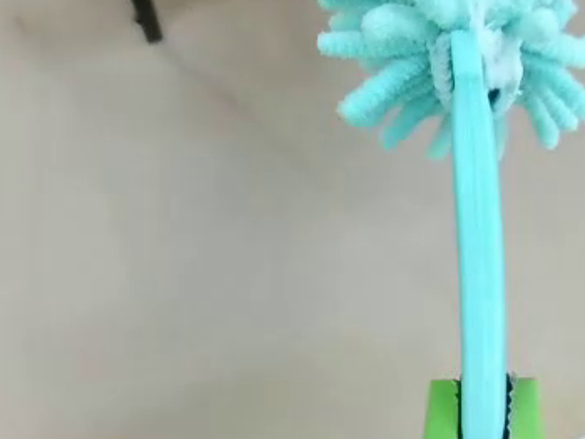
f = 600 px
Quick one: depth of point (286,85)?
A: 63.3 centimetres
B: 42.2 centimetres
Answer: B
Depth estimate for point (448,358), please.
A: 26.6 centimetres
B: 42.2 centimetres
C: 105.7 centimetres
D: 66.7 centimetres
Answer: B
What's nearer the camera in this picture, point (189,87) or point (388,24)?
A: point (388,24)
B: point (189,87)
Answer: A
Does point (338,212) lie beyond 60 centimetres of the camera?
A: No
B: Yes
Answer: A
How much distance separates the camera from point (340,331)?
A: 41.2 centimetres
B: 71.8 centimetres
C: 217.8 centimetres
D: 125.0 centimetres
Answer: A
Please tell me the depth of point (386,281) as seen from the camera.
A: 42.0 centimetres
B: 29.9 centimetres
C: 59.1 centimetres
D: 21.3 centimetres
Answer: A
